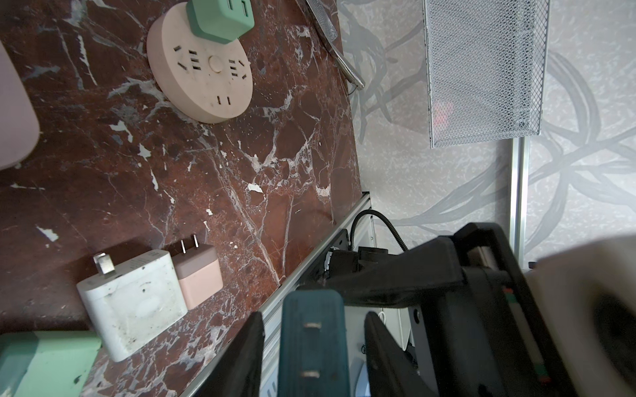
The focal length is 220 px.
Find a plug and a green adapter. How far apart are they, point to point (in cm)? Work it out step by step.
Plug: at (197, 268), depth ≈ 21.4 cm
Green adapter: at (222, 20), depth ≈ 19.7 cm
Offset across the image ≈ 21.3 cm
Depth offset = 21.4 − 19.7 = 1.7 cm
Distance = √(offset across the image² + depth offset²) = √(21.3² + 1.7²) = 21.4 cm
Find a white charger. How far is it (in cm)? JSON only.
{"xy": [133, 301], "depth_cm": 16.7}
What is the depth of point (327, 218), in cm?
48.9
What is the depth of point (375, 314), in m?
0.089
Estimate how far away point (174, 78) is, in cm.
19.8
